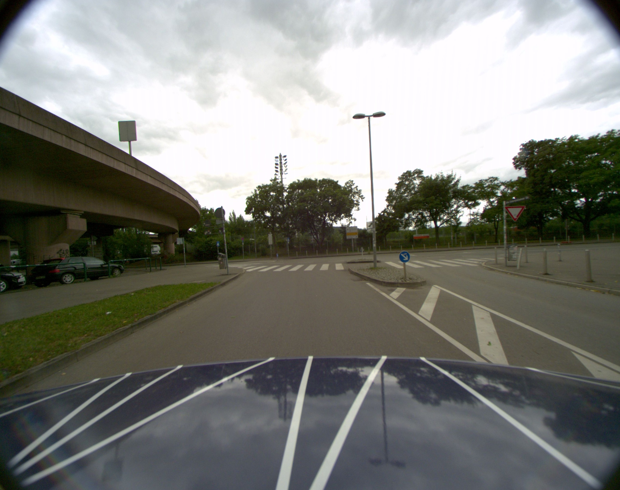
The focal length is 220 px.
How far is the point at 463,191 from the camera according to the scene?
3281 cm

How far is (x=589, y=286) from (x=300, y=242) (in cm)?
4021

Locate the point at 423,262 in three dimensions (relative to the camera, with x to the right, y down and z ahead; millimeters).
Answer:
(8216, 1115, 15875)

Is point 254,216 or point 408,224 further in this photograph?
point 408,224

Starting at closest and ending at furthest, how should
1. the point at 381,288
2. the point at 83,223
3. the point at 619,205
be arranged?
the point at 381,288
the point at 83,223
the point at 619,205

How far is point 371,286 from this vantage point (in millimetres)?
8155

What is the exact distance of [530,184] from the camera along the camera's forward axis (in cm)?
3311

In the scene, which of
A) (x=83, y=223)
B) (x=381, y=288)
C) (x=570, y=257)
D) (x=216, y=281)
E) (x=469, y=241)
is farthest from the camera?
(x=469, y=241)

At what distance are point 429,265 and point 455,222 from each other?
1262 inches

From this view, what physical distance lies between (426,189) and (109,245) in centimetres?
8881

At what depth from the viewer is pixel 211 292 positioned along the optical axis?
781 centimetres

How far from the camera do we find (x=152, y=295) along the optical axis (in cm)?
716

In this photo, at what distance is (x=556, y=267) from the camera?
9.78 metres

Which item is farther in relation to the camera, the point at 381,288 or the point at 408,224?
the point at 408,224

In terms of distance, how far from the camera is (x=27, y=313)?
5.65 meters

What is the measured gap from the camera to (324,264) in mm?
17739

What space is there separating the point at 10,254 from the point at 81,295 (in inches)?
3657

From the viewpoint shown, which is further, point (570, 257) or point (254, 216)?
point (254, 216)

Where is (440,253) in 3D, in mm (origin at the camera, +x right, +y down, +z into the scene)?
(15046, 671, 25342)

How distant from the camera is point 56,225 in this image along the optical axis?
1504cm

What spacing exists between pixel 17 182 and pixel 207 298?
15036 millimetres

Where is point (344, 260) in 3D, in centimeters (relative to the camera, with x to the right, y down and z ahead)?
(338, 132, 2187)

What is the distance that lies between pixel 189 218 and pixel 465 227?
5430 centimetres
